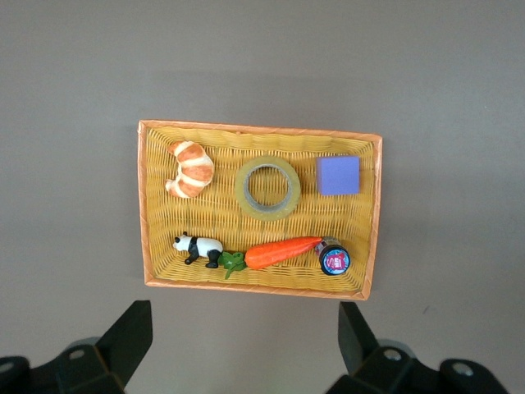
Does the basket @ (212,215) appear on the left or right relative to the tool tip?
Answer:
Left, judging by the image.
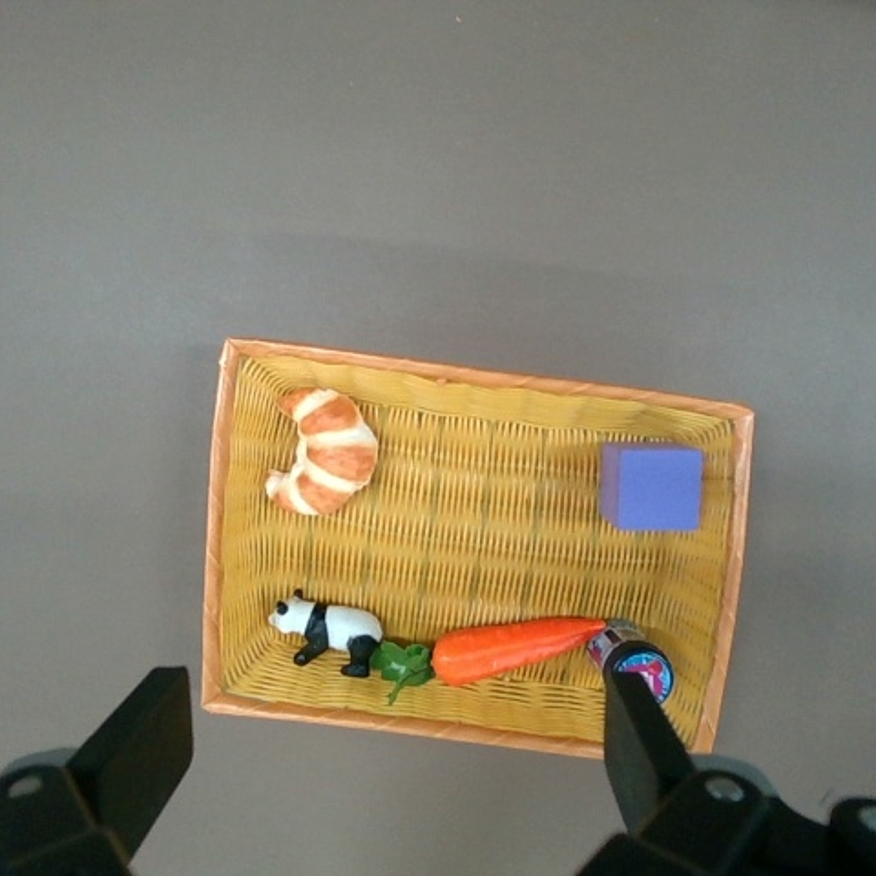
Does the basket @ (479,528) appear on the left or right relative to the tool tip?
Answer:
Right, judging by the image.
